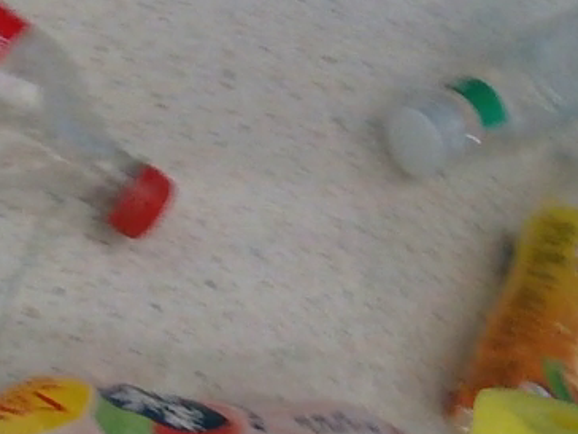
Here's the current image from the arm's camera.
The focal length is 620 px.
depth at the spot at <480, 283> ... 35.7 cm
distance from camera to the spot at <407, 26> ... 37.2 cm
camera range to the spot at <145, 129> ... 27.8 cm
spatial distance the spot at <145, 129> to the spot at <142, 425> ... 13.6 cm
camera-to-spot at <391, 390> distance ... 31.4 cm
